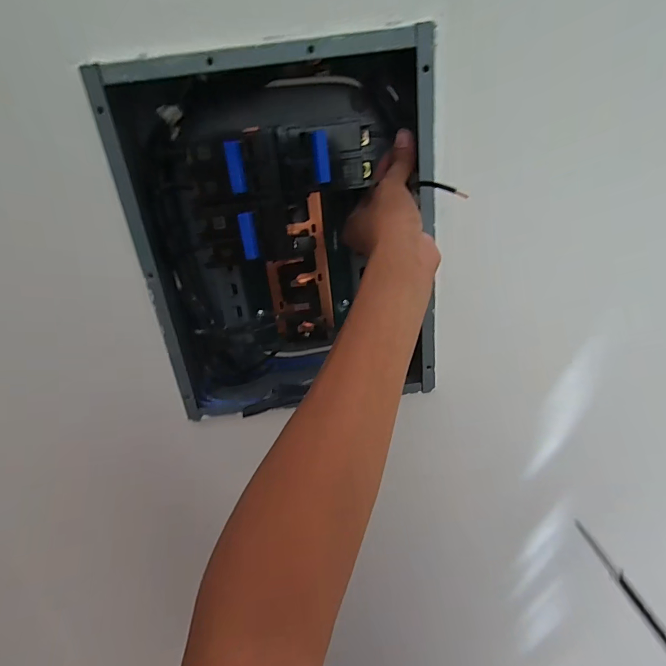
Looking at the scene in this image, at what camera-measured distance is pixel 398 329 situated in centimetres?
27.3

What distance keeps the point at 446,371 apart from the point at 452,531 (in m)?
0.557

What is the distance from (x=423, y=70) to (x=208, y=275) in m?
0.258

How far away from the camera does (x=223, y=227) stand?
12.55 inches

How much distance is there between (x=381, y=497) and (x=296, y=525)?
48.38 inches

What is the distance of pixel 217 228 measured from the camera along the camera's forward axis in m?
0.318

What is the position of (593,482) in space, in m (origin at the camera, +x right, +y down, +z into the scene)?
(1.242, 0.712, 1.884)

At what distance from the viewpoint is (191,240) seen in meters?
0.382

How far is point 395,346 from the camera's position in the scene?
0.882ft

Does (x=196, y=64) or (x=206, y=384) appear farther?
(x=206, y=384)

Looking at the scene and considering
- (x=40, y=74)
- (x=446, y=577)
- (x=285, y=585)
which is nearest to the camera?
(x=285, y=585)

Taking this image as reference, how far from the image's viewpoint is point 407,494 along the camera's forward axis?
4.421 ft

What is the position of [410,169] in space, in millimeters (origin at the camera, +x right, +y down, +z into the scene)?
(65, -137, 331)

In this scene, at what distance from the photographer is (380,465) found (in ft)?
0.841

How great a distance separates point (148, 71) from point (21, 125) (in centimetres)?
20.4

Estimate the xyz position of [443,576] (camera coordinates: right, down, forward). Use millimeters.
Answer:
(357, 788, 1278)

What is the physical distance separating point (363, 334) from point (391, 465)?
3.939ft

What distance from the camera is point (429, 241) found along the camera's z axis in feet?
0.983

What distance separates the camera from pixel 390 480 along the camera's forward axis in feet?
4.419

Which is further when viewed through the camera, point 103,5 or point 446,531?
point 446,531

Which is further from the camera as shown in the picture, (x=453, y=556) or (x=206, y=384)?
(x=453, y=556)

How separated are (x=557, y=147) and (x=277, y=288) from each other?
0.785 metres

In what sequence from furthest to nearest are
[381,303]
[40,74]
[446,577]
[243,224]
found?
[446,577] → [40,74] → [243,224] → [381,303]
